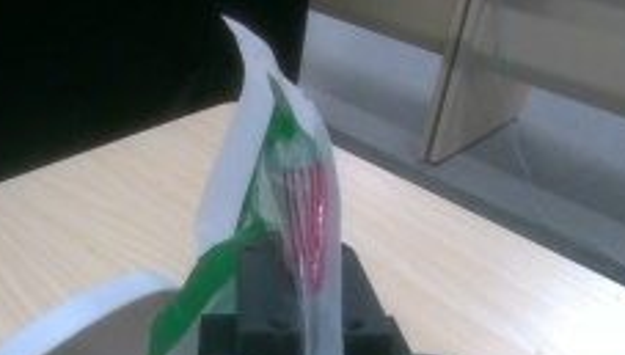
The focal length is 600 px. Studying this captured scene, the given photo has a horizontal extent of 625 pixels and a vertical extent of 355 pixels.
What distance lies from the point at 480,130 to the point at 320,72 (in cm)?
72.8

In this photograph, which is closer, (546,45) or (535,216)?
(546,45)

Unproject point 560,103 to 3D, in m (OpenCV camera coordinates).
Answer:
(0.949, -0.279, 2.511)

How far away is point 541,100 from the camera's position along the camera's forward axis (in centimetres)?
250.5

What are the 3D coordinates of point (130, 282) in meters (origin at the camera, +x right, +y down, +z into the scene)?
(-0.047, 0.027, 0.149)

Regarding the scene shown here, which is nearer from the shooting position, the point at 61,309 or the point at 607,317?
the point at 61,309

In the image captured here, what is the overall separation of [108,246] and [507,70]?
5.019 feet

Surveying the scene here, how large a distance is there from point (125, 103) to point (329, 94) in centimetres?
140.3

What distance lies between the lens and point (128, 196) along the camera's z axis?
49.2cm

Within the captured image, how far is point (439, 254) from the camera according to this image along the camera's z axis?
47.9 centimetres

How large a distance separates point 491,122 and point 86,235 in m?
1.89

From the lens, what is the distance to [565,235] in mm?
1788

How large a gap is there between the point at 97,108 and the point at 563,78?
1216mm

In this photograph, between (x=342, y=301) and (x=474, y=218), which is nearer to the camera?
(x=342, y=301)

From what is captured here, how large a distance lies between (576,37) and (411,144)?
2.068ft

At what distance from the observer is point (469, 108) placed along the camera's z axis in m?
1.98

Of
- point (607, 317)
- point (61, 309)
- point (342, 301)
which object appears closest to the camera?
point (342, 301)

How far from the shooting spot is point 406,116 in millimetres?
2272

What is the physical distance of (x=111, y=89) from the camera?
1.04 metres

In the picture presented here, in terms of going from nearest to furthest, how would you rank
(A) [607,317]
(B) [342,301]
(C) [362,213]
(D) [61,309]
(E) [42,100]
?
(B) [342,301], (D) [61,309], (A) [607,317], (C) [362,213], (E) [42,100]

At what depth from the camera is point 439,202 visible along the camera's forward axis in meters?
0.55

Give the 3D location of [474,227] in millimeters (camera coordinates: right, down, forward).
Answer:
(133, 43, 520)

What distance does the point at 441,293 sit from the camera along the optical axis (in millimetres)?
441
